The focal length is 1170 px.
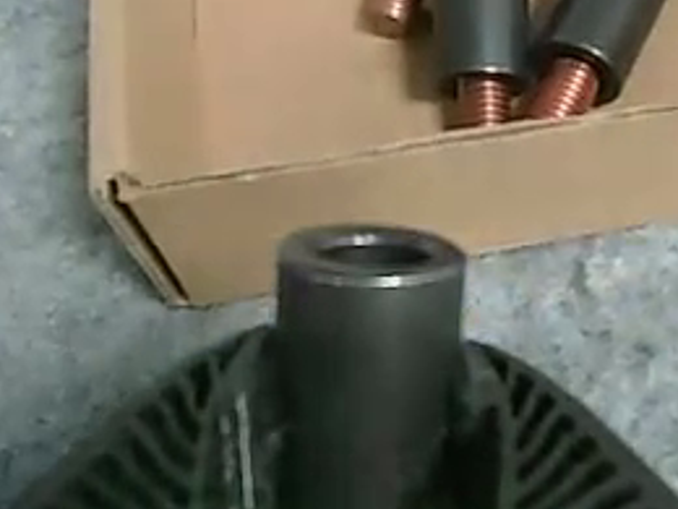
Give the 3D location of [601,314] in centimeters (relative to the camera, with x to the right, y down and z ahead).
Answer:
(4.4, 1.0, 19.8)

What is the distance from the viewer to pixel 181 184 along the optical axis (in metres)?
0.180

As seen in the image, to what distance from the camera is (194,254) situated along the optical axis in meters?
0.196

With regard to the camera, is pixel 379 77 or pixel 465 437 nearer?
pixel 465 437

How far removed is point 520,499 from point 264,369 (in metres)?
0.032

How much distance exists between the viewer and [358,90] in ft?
0.755

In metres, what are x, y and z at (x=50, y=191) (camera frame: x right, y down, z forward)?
(-0.055, -0.012, 0.232)

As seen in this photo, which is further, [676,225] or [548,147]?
[676,225]

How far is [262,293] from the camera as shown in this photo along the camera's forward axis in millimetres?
211

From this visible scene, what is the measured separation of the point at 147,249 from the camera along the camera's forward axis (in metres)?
0.194

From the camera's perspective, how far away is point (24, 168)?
0.776ft

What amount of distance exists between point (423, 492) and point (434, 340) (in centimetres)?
1.6

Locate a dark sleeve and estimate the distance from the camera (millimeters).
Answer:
[366,416], 119 millimeters

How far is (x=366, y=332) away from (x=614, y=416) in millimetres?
85

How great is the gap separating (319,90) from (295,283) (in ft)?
0.390

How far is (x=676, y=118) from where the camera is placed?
0.576 feet

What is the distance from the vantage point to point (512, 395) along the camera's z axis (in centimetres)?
12.0

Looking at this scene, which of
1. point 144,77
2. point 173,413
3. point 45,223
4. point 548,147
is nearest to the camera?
point 173,413

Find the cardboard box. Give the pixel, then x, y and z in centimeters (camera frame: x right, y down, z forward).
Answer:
(606, 181), at (4.4, -1.2, 19.0)
